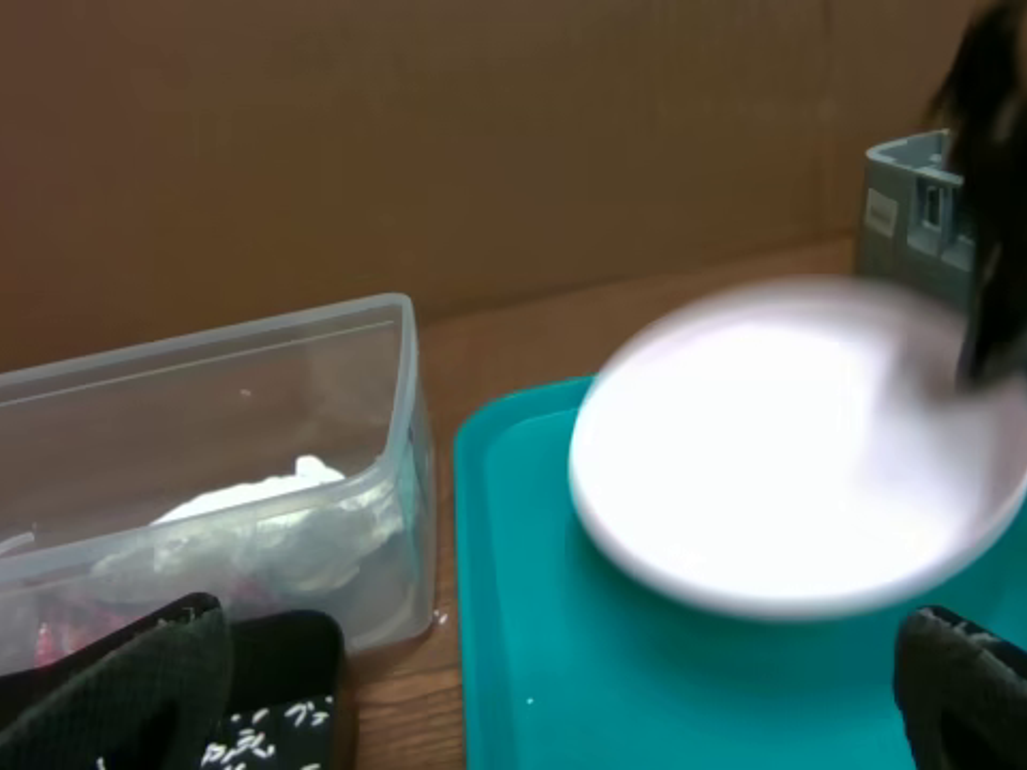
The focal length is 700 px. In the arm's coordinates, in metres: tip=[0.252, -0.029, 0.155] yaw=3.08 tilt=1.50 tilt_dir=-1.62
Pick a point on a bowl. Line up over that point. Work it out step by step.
Bowl: pixel (801, 480)
Going straight down, the gripper lands: below the image
Offset right in the image ≈ 0.089 m
Offset up in the image ≈ 0.188 m
Image right, in the arm's axes = (cos(yaw), sin(yaw)) = (cos(3.08), sin(3.08)) = (-0.998, 0.062)
Image up, in the arm's axes = (-sin(yaw), cos(yaw)) = (-0.062, -0.998)
Move = offset right × image right + offset up × image up = 0.089 × (-0.998, 0.062) + 0.188 × (-0.062, -0.998) = (-0.100, -0.182) m
New position = tip + move = (0.252, -0.029) + (-0.100, -0.182) = (0.152, -0.211) m
Length of the move = √((-0.100)² + (-0.182)²) = 0.208 m
Lined up before moving (within 0.02 m)? 0.208 ≥ 0.02, so no
